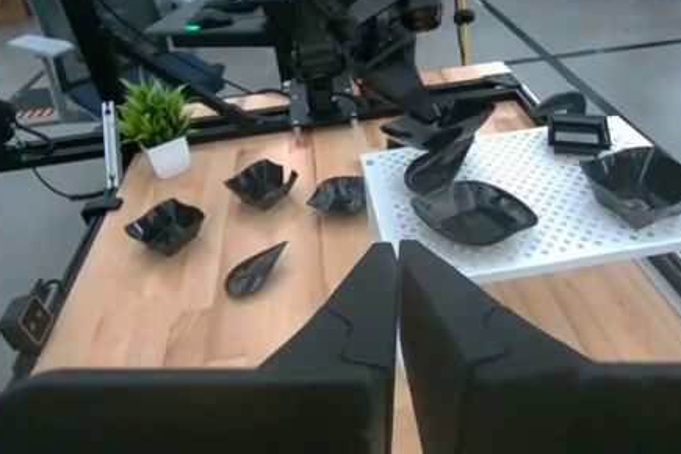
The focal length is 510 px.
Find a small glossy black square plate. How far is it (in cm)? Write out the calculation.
Location: (470, 212)
Edge pixels: (417, 213), (534, 213)
Apparent size = 534 - 417 = 117 px
True size ~ 10.2 cm
Distance from the camera = focal length * true size / apparent size = 510 * 10.2 / 117 = 44.5 cm
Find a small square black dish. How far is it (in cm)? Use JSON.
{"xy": [644, 185], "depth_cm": 48.1}
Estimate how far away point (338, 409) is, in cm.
3.5
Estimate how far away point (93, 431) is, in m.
0.04
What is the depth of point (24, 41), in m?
1.75
